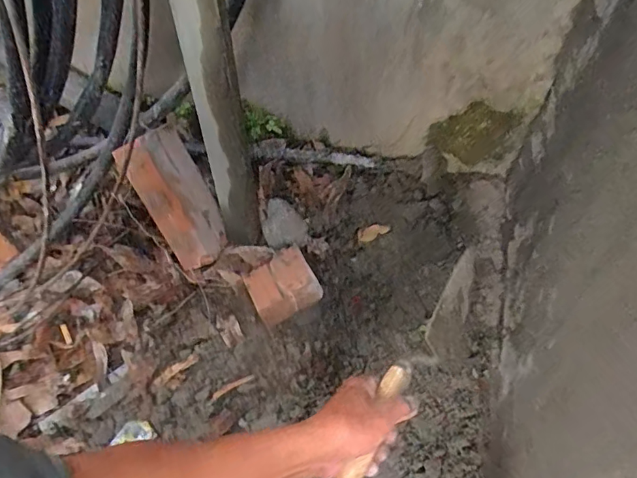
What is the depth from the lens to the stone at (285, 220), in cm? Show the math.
Edge pixels: (279, 198), (279, 248)
True size across the line of sight ≈ 7.9 cm
Apparent size = 248 − 198 = 50 px
Focal length ≈ 510 px
Depth = focal length × true size ÷ apparent size = 510 × 7.9 ÷ 50 = 80.6 cm
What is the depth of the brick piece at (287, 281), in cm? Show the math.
Edge pixels: (252, 302), (311, 269)
True size across the line of sight ≈ 9.8 cm
Apparent size = √((311 − 252)² + (302 − 269)²) = 68 px
Depth = focal length × true size ÷ apparent size = 510 × 9.8 ÷ 68 = 73.5 cm
